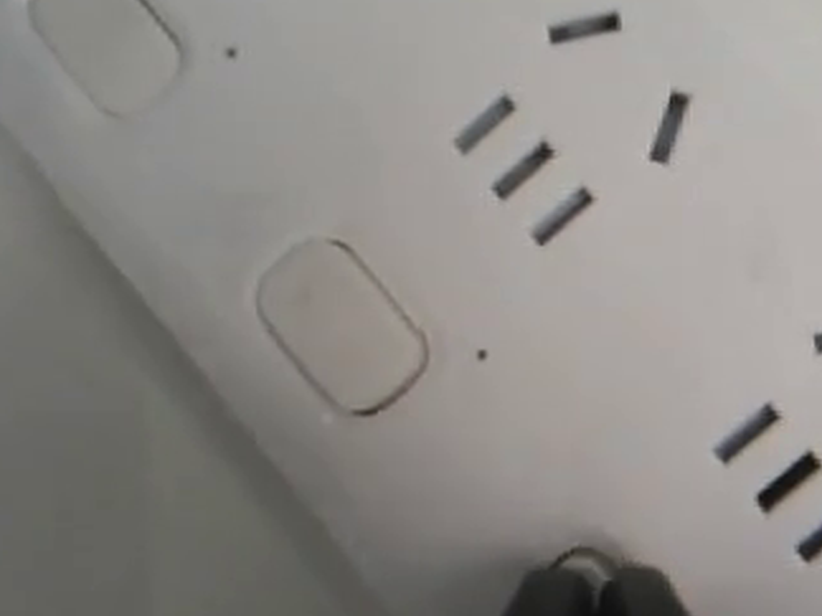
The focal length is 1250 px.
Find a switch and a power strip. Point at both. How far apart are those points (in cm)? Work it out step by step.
Switch: pixel (336, 320), depth ≈ 12.9 cm
Power strip: pixel (386, 72), depth ≈ 12.9 cm
Offset in the image plane ≈ 2.6 cm
Depth offset = 12.9 − 12.9 = 0.0 cm
Straight-line distance = √(offset in the image plane² + depth offset²) = √(2.6² + 0.0²) = 2.6 cm
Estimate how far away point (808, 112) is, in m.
0.124
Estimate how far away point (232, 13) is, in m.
0.131
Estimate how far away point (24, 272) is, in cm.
16.0
